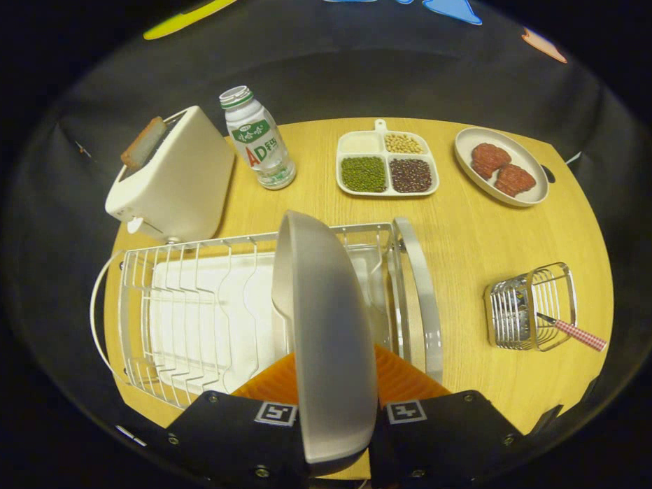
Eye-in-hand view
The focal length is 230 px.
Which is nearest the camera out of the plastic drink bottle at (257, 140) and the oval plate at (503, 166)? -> the plastic drink bottle
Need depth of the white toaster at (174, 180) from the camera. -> 22.4 cm
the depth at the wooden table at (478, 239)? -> 27.5 cm
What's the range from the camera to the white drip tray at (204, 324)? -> 27.4 cm
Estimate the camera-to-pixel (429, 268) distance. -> 27.4 cm
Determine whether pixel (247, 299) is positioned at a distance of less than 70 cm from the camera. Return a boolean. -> true
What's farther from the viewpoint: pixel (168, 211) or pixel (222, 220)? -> pixel (222, 220)
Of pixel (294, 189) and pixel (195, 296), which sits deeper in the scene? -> pixel (294, 189)
